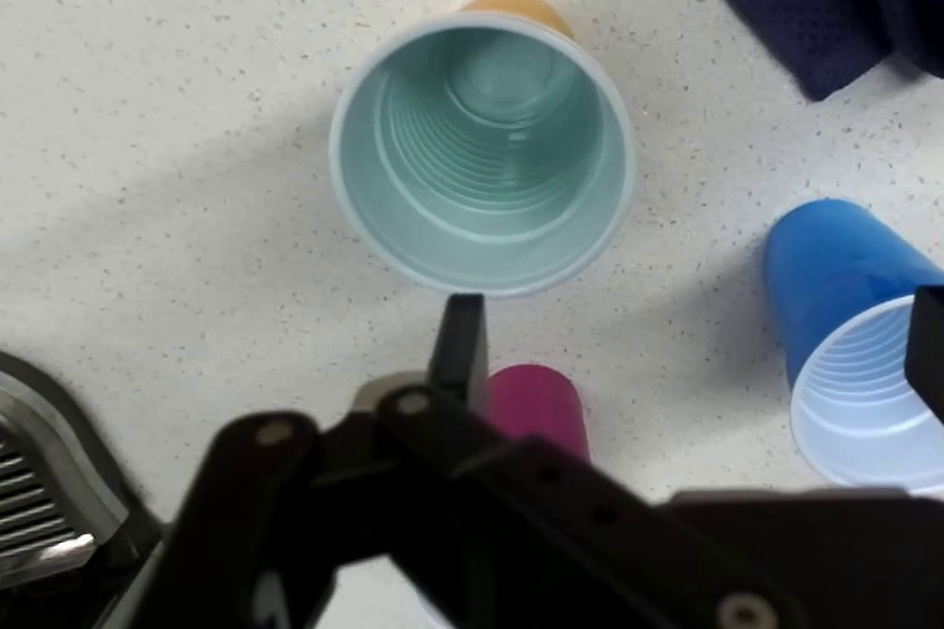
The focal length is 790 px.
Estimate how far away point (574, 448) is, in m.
0.388
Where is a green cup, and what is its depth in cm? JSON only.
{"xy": [483, 140], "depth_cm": 33.8}
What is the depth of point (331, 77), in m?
0.353
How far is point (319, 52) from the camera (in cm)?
34.8
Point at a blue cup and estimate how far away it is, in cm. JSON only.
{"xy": [847, 271], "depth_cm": 30.3}
